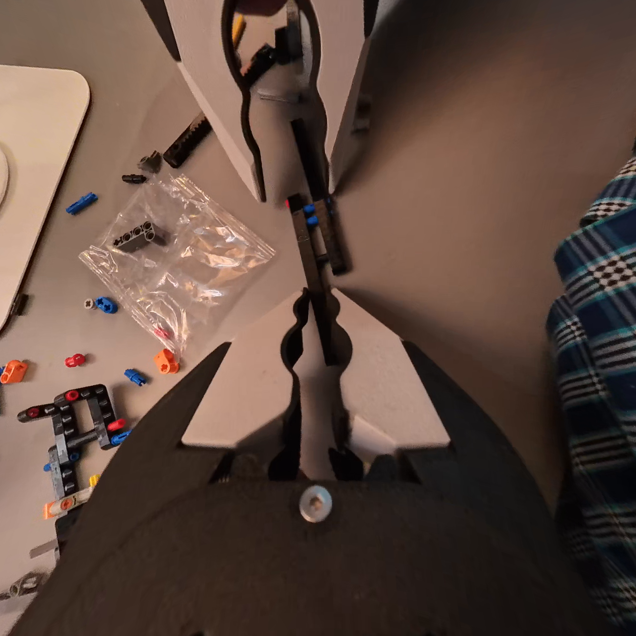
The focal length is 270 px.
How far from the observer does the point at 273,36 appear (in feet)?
0.605

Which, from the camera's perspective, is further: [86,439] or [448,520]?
[86,439]

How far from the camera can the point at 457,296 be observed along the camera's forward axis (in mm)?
141

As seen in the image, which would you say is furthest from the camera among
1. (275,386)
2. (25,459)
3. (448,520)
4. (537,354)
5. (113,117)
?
(113,117)

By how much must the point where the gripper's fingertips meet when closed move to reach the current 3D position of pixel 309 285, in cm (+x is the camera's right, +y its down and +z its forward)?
(-0.5, -0.3, 0.2)

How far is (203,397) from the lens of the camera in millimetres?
74

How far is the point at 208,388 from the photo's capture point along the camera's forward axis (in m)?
0.077

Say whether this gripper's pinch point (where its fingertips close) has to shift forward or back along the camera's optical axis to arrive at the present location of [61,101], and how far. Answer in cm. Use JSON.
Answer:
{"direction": "forward", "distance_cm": 6.1}

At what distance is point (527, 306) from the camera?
0.133m

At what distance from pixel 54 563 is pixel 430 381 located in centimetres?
25.3

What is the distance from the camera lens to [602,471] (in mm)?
91

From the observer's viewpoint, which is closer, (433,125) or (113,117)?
(433,125)

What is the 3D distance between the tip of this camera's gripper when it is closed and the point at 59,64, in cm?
30.0

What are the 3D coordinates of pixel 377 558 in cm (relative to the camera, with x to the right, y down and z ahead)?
(1.0, 3.8, 4.3)

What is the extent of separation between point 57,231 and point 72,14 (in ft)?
0.643

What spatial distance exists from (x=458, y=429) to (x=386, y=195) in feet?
0.436

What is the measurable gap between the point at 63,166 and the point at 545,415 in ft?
1.151

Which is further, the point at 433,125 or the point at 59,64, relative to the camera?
the point at 59,64

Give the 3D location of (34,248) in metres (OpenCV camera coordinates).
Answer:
(-0.214, -0.053, 0.202)

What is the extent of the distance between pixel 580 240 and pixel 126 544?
0.430 feet

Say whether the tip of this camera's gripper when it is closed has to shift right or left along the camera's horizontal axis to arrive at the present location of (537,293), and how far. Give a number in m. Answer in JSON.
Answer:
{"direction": "right", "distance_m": 0.110}

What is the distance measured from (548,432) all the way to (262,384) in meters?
0.137

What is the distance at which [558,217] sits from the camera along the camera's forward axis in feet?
0.446

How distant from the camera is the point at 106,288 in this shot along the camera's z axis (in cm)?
18.5

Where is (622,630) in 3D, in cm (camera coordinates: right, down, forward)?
(12.6, 12.9, 11.0)

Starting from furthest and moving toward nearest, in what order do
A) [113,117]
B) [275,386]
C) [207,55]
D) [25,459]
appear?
[113,117] > [25,459] > [207,55] > [275,386]

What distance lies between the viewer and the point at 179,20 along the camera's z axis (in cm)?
10.0
